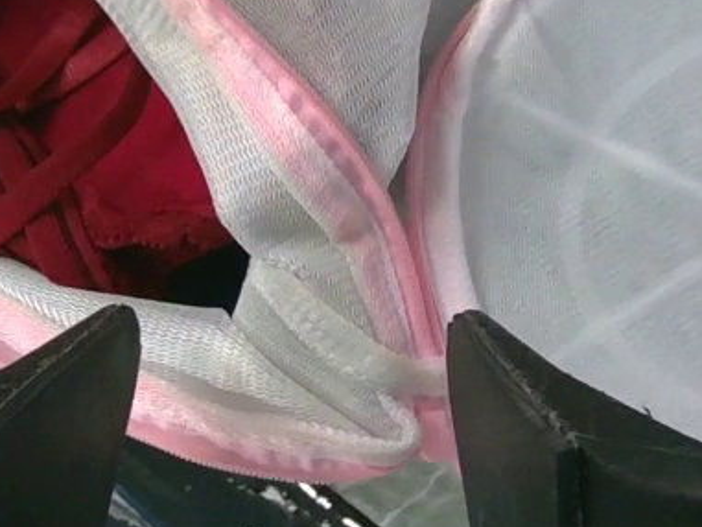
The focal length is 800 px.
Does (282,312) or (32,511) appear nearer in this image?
(32,511)

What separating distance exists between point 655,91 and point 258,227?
11.0cm

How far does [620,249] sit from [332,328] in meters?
0.097

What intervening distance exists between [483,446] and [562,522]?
0.118 feet

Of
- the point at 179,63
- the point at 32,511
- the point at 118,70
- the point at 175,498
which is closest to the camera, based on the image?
the point at 32,511

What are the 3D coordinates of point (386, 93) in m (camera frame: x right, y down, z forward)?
(0.007, -0.035, 0.162)

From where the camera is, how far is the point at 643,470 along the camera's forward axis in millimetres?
72

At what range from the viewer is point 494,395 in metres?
0.105

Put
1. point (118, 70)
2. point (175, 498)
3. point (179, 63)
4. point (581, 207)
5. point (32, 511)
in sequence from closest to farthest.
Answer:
point (32, 511) → point (179, 63) → point (118, 70) → point (581, 207) → point (175, 498)

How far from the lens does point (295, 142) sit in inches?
5.85

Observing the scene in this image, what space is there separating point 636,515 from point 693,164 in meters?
0.165

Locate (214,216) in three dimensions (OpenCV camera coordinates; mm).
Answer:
(-29, -10, 171)

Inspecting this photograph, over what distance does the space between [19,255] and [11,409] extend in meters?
0.102

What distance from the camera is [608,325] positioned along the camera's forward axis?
0.727 feet

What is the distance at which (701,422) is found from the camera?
0.213 meters

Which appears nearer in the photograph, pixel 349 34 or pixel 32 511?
pixel 32 511

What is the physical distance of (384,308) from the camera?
0.532ft

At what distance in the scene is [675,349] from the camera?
21.4 cm

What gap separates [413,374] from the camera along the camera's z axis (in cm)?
16.3

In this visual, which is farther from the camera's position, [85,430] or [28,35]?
[28,35]

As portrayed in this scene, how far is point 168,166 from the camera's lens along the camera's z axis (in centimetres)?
17.8

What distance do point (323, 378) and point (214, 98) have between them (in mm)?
59

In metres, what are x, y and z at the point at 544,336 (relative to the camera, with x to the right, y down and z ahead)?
(0.055, 0.020, 0.231)
